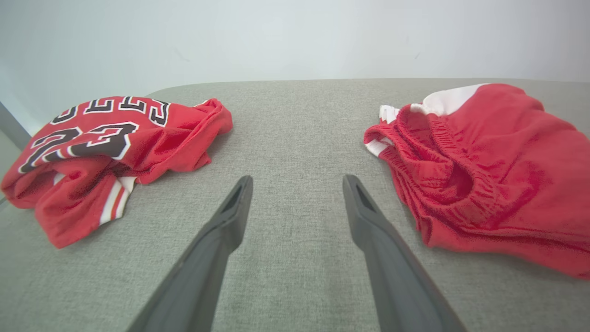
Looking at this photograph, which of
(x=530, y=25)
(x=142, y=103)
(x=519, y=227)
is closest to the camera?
(x=519, y=227)

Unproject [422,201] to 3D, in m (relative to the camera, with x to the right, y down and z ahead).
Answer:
(0.091, 0.019, 0.156)

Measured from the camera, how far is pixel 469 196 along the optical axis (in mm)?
133

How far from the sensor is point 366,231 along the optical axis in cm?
8.3

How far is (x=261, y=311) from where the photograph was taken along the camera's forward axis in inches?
5.42

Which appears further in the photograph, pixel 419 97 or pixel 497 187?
pixel 419 97

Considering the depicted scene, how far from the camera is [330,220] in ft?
0.569

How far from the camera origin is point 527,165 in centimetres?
14.6

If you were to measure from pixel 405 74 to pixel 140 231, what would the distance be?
635 mm

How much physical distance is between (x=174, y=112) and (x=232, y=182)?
12.1cm

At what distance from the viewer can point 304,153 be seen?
0.227m

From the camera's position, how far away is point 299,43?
0.526 m

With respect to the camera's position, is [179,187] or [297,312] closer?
[297,312]

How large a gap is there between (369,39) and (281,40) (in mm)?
208

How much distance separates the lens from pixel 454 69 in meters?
0.541

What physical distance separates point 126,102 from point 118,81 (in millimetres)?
506

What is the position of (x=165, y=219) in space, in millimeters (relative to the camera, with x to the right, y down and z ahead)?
(-109, 37, 184)

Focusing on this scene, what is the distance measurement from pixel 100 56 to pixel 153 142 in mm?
604

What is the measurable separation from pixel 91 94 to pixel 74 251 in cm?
69.5

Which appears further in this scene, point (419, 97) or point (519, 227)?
point (419, 97)

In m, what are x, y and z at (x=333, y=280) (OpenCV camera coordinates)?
(0.025, 0.069, 0.147)

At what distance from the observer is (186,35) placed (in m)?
0.526

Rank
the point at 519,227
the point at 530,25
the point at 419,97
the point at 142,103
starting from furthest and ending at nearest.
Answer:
the point at 530,25 > the point at 419,97 > the point at 142,103 > the point at 519,227
